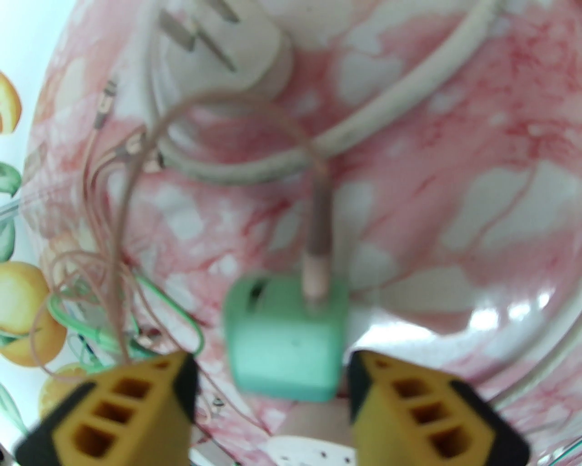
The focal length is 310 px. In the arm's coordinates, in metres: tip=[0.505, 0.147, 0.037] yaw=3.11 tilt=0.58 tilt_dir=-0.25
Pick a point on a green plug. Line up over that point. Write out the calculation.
Green plug: at (283, 336)
Going straight down, the gripper lands at: (283, 367)
Offset right in the image ≈ 0.000 m
Offset up in the image ≈ 0.013 m
Image right, in the arm's axes = (cos(yaw), sin(yaw)) = (cos(3.11), sin(3.11)) = (-1.000, 0.032)
Image up, in the arm's axes = (-sin(yaw), cos(yaw)) = (-0.032, -1.000)
Move = offset right · image right + offset up · image up = 0.000 · (-1.000, 0.032) + 0.013 · (-0.032, -1.000) = (0.000, -0.013) m
Goal = tip + move = (0.505, 0.147) + (0.000, -0.013) = (0.505, 0.134) m
Length of the move = √(0.000² + (-0.013)²) = 0.013 m
Lined up to begin with (within 0.02 m)? 0.013 < 0.02, so yes
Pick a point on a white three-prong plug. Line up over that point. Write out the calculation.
White three-prong plug: at (218, 41)
Going straight down, the gripper lands at: (283, 367)
Offset right in the image ≈ -0.042 m
Offset up in the image ≈ 0.105 m
Image right, in the arm's axes = (cos(yaw), sin(yaw)) = (cos(3.11), sin(3.11)) = (-1.000, 0.032)
Image up, in the arm's axes = (-sin(yaw), cos(yaw)) = (-0.032, -1.000)
Move = offset right · image right + offset up · image up = -0.042 · (-1.000, 0.032) + 0.105 · (-0.032, -1.000) = (0.039, -0.106) m
Goal = tip + move = (0.505, 0.147) + (0.039, -0.106) = (0.544, 0.041) m
Length of the move = √(0.039² + (-0.106)²) = 0.113 m
Lined up to begin with (within 0.02 m)? 0.113 ≥ 0.02, so no
